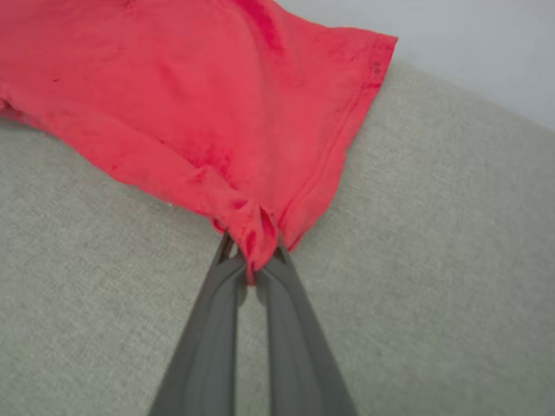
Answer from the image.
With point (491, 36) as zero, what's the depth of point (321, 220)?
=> Roughly -18 centimeters.
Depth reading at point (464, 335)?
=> Roughly 18 centimeters.
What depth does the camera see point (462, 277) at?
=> Roughly 19 centimeters.
